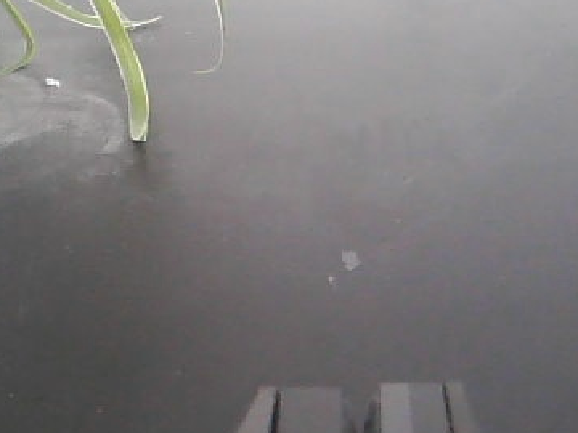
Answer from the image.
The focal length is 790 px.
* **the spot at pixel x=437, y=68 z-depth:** 539 mm.
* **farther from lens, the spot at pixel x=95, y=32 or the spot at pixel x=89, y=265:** The spot at pixel x=95, y=32.
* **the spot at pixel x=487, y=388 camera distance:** 294 mm.
